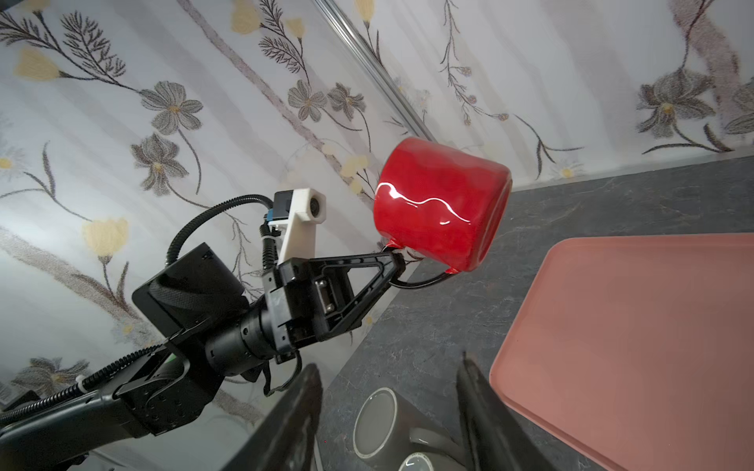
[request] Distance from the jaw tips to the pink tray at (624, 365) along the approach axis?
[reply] 12.9cm.
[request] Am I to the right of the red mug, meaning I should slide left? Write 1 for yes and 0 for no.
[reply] 0
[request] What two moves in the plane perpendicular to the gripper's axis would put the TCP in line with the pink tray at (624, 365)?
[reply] 25.9cm to the right / 16.8cm down.
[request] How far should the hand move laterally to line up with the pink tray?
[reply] 25.9cm to the right.
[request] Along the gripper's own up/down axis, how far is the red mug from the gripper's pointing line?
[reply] 2.2cm up.
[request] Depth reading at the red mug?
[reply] 18.0cm.
